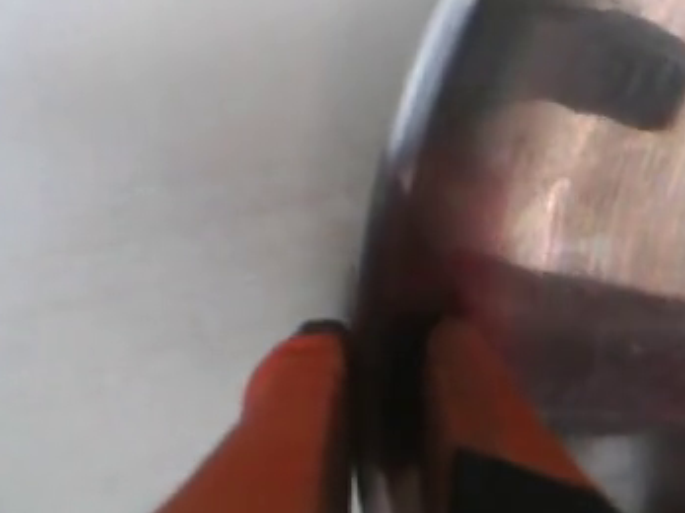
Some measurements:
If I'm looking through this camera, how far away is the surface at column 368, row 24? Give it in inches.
4.5 in

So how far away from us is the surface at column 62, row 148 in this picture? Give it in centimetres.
12.2 cm

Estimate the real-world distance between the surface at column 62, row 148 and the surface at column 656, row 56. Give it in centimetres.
7.4 cm

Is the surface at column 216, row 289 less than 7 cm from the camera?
no

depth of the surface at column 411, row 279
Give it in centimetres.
11.6 cm

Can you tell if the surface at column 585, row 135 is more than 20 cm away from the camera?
no

